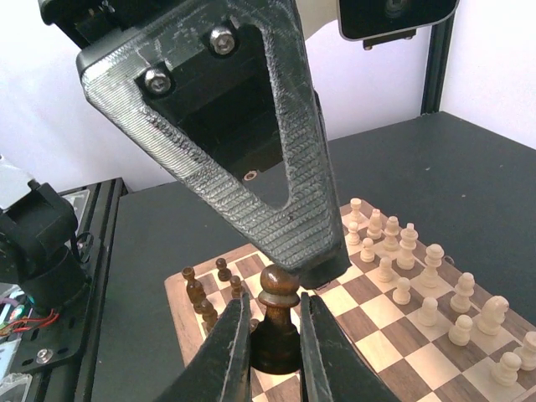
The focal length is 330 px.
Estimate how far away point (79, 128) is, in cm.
60.6
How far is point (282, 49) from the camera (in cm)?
8.4
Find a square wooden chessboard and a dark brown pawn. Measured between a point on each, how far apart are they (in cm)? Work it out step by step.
Square wooden chessboard: pixel (414, 356), depth ≈ 27.2 cm
Dark brown pawn: pixel (224, 272), depth ≈ 36.8 cm
Offset in the image plane ≈ 17.8 cm
Depth offset = 36.8 - 27.2 = 9.6 cm
Distance = sqrt(offset in the image plane^2 + depth offset^2) = sqrt(17.8^2 + 9.6^2) = 20.2 cm
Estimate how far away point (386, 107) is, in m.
0.77
